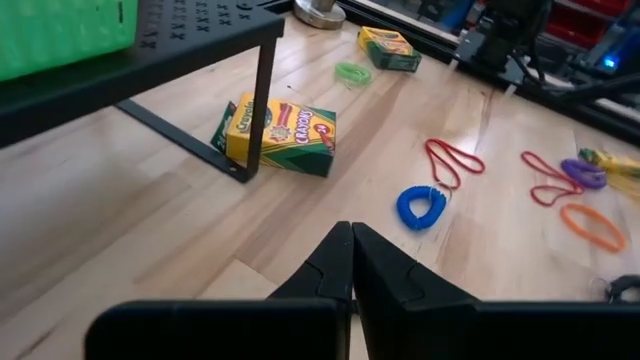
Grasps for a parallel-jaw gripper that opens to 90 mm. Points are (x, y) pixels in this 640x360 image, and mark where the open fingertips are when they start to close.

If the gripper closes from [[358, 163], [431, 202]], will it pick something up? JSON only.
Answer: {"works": false, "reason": "finger_hits_object"}

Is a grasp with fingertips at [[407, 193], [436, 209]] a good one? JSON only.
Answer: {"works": false, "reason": "too_narrow"}

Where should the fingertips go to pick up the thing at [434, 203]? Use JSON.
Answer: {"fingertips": [[391, 188], [447, 225]]}

